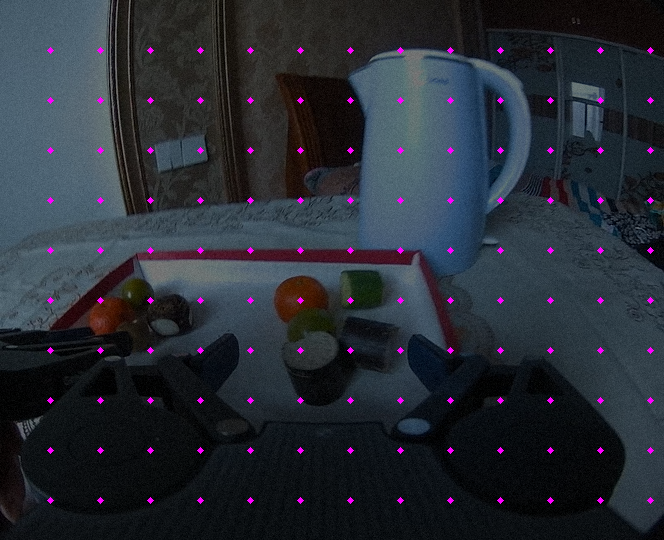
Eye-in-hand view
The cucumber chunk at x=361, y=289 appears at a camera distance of 24 cm.
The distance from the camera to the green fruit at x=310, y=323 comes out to 20 cm.
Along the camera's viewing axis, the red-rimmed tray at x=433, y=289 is 24 cm out.
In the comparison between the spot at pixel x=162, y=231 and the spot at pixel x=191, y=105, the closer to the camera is the spot at pixel x=162, y=231.
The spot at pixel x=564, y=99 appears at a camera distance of 211 cm.
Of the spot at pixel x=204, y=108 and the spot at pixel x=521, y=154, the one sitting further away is the spot at pixel x=204, y=108.
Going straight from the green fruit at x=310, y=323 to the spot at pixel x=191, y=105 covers 96 cm.
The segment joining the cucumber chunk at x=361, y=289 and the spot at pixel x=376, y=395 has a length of 9 cm.
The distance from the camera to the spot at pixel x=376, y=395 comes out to 18 cm.
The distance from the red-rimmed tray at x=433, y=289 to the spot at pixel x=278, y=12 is 131 cm.
